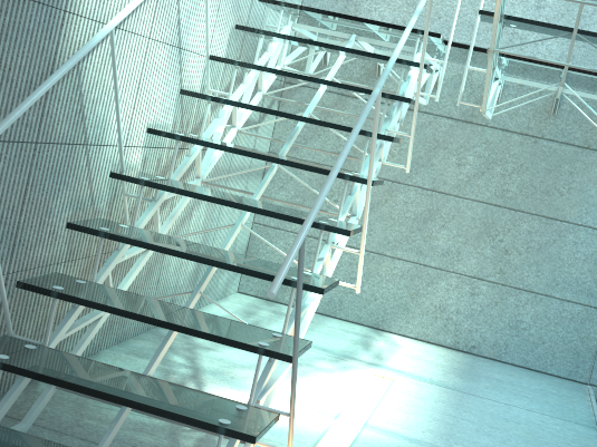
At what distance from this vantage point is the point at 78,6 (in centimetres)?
303

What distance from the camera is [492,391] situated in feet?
15.1

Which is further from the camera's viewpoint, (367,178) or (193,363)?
(193,363)

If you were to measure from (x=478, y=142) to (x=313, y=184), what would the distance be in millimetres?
937

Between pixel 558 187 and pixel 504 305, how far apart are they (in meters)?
0.69

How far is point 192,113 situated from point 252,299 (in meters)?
1.61

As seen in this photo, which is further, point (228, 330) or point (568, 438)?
point (568, 438)

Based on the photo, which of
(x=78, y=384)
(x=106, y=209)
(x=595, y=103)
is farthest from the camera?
(x=595, y=103)

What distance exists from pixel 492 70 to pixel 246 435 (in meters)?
2.38

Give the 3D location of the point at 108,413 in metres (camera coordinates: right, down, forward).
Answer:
(-0.60, 0.60, 3.24)

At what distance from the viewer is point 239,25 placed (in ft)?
13.6

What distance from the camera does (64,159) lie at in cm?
319

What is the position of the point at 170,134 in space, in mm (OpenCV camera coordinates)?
(-450, -315, 3490)

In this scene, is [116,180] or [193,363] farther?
[193,363]

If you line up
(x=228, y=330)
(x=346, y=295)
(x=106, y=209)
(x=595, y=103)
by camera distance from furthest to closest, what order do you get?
(x=346, y=295)
(x=595, y=103)
(x=106, y=209)
(x=228, y=330)

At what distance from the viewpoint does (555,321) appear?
5.22m

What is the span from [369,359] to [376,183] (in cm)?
154

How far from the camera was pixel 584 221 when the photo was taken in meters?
5.15

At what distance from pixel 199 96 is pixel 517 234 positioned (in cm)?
223

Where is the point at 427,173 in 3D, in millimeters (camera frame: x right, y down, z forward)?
(702, -272, 5326)

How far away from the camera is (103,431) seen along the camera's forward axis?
3071mm

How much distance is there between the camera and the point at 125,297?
2970 millimetres

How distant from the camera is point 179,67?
12.9 ft
